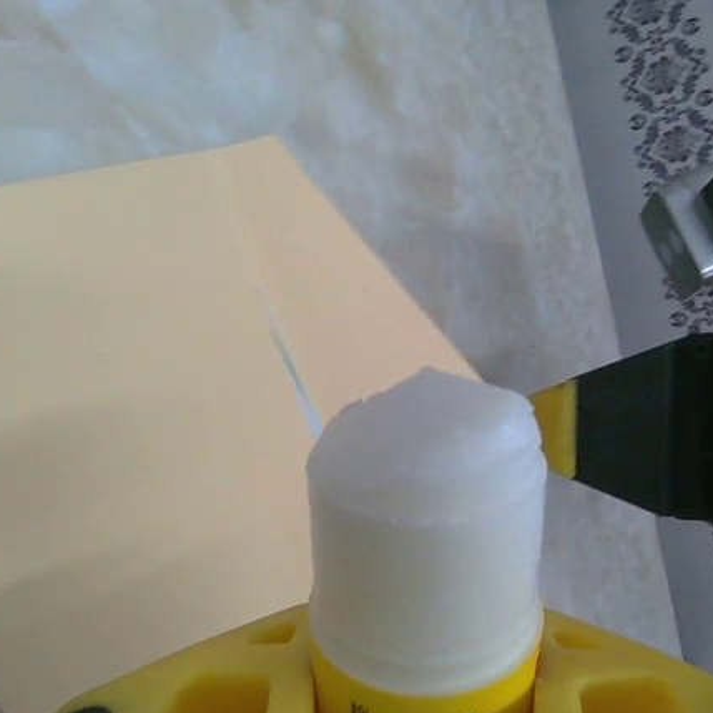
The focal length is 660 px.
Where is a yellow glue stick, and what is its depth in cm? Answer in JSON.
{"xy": [426, 472], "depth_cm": 5.5}
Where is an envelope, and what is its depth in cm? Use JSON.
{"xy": [132, 341], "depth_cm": 14.1}
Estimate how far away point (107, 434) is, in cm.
13.2
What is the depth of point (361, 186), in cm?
23.6
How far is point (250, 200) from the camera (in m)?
0.18
